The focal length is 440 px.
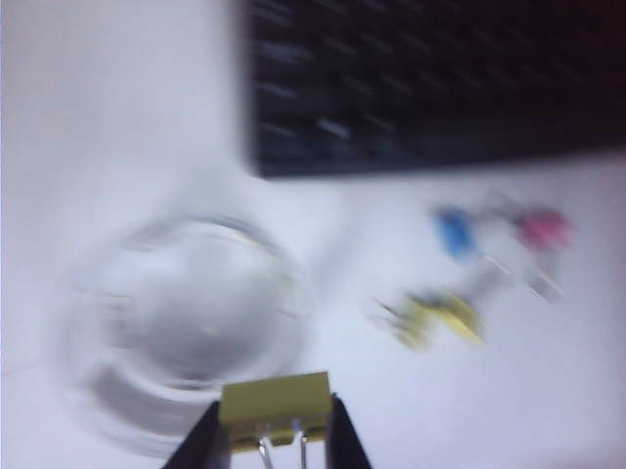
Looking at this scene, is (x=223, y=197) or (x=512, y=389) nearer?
(x=223, y=197)

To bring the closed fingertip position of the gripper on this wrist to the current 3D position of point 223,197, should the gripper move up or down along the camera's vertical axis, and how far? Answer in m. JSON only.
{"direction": "up", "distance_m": 0.058}

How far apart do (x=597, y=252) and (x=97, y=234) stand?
11.35 inches

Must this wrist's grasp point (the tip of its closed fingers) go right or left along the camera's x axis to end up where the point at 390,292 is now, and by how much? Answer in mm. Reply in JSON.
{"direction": "right", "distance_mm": 49}

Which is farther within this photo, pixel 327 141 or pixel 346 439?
pixel 327 141

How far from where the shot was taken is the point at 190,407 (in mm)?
241

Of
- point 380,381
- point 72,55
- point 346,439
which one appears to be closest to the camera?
point 346,439

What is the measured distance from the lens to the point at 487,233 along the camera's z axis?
0.262 m

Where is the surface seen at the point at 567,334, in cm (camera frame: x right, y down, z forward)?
(15.3, 6.2, 27.7)

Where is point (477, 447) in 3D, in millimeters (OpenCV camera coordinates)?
(96, 130, 274)

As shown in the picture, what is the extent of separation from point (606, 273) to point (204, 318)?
0.244 metres

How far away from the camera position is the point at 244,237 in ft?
0.782

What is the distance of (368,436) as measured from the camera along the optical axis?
261 mm

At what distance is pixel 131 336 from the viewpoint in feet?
0.761

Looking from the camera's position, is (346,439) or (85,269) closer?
(346,439)

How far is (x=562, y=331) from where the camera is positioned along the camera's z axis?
0.907 ft

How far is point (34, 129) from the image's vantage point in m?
0.219

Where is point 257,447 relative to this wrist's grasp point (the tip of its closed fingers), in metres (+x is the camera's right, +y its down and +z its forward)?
(-0.006, 0.012, 0.010)

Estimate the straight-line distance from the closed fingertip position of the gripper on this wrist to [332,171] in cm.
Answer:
15.1

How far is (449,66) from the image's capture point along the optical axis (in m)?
0.225

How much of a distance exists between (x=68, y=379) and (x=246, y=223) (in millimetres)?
121

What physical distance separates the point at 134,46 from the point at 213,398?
18.8 cm

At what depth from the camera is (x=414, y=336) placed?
258mm

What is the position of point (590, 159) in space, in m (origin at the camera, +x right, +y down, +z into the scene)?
(0.162, -0.046, 0.269)

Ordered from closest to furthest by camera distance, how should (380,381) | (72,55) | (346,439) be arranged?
1. (346,439)
2. (72,55)
3. (380,381)

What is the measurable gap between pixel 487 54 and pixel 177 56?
6.20 inches

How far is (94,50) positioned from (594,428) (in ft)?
1.203
